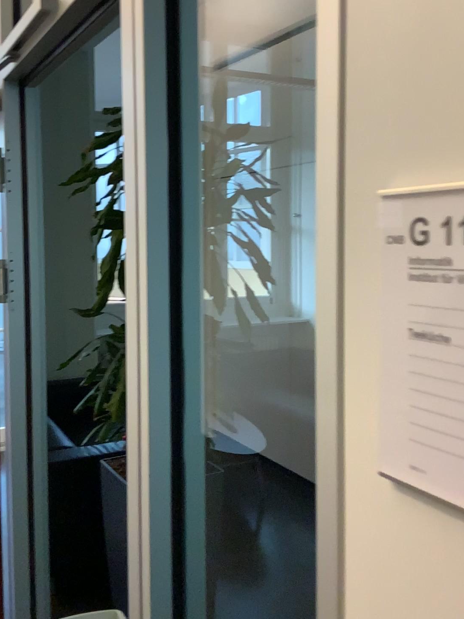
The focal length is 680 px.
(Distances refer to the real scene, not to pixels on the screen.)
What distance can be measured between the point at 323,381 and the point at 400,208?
0.56 feet

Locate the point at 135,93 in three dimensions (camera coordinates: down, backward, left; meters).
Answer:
(-0.31, -0.95, 0.14)

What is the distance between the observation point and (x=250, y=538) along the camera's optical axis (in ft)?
12.5

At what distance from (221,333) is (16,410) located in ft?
2.92

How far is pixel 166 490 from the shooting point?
1.00 m

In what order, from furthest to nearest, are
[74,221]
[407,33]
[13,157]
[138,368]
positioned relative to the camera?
[74,221]
[13,157]
[138,368]
[407,33]

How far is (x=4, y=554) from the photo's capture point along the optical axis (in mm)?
1918

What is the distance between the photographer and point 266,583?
11.0 ft

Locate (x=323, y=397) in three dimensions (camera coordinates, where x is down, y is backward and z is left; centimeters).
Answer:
(7, -58, -8)

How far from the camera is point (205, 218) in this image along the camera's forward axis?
2712mm

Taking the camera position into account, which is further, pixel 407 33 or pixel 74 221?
pixel 74 221

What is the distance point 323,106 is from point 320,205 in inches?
3.2

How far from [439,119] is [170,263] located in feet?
1.85

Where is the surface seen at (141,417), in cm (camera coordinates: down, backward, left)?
(15, -98, 13)

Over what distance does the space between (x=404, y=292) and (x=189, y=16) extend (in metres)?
0.62

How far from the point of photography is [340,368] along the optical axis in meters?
0.56

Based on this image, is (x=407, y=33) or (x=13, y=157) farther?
(x=13, y=157)

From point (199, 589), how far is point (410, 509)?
2.02 ft

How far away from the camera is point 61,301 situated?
4876mm

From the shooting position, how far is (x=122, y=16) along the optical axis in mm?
979

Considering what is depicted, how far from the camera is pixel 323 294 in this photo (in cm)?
55

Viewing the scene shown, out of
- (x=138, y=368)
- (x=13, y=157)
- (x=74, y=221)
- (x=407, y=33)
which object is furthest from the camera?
(x=74, y=221)
